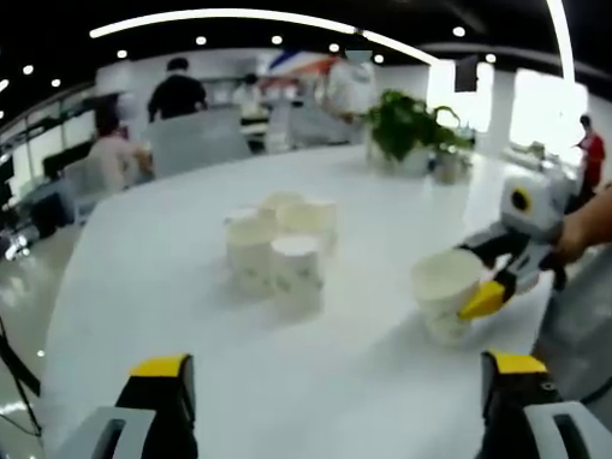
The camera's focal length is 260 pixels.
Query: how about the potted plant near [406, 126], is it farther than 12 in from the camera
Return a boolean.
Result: true
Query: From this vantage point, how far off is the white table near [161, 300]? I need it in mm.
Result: 307
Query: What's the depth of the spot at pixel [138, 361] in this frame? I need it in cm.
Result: 21.6
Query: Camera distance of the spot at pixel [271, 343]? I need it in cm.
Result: 25.1
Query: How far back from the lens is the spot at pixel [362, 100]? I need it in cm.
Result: 147.2
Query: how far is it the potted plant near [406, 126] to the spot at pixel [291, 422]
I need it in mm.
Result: 811
